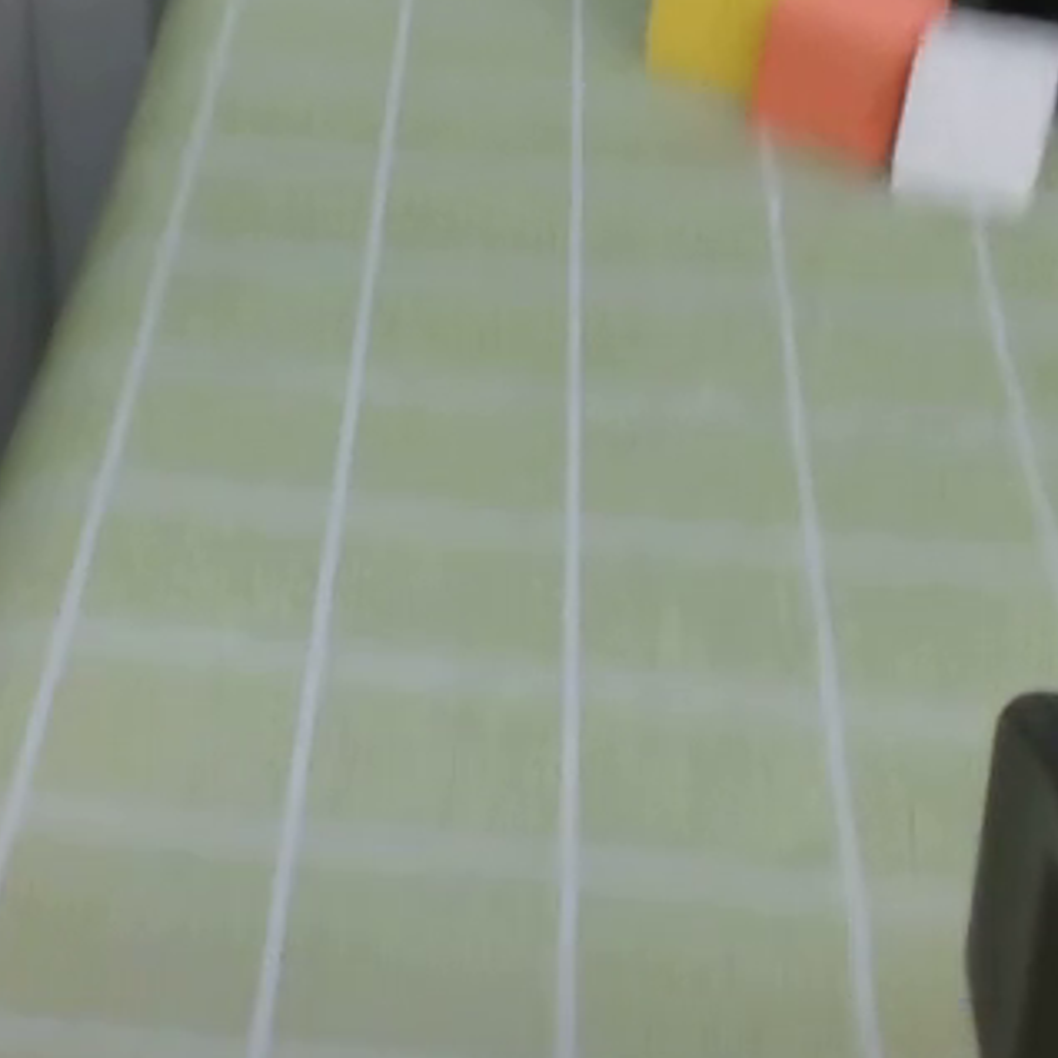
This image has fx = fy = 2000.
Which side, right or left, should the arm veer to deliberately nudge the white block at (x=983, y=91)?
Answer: right
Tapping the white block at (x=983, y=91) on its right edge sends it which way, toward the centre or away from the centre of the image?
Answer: toward the centre
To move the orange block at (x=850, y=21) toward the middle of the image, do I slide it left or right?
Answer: left
